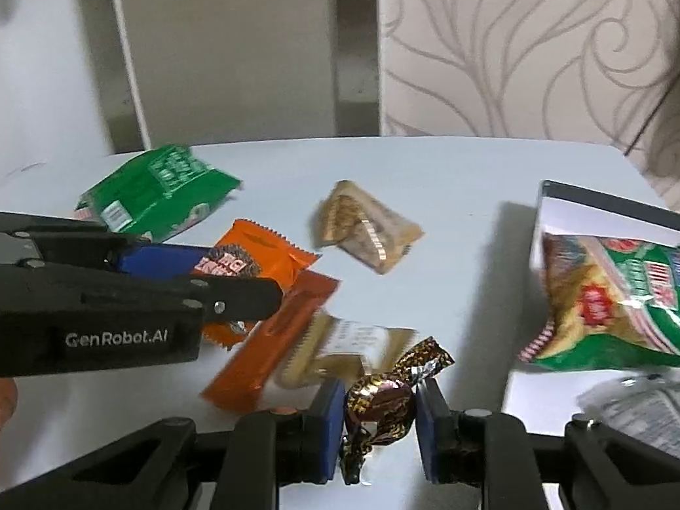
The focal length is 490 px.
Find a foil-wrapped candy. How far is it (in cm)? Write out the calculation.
Location: (382, 404)
Edges: (358, 380), (409, 430)
Size in pixels = sqrt((409 - 358)^2 + (430 - 380)^2) = 71 px
True size: about 2.0 cm
Depth = focal length * true size / size in pixels = 490 * 2.0 / 71 = 13.8 cm
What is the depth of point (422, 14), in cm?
55.1
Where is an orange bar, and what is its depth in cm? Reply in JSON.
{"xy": [278, 343], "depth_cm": 28.8}
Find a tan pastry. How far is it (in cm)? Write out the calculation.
Location: (365, 228)
Edges: (321, 204), (402, 258)
Size in pixels = sqrt((402 - 321)^2 + (258 - 204)^2) = 97 px
True size: about 7.4 cm
Depth = focal length * true size / size in pixels = 490 * 7.4 / 97 = 37.4 cm
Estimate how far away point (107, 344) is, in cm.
12.0
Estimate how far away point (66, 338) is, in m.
0.110
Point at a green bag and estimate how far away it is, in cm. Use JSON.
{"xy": [155, 188], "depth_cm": 36.0}
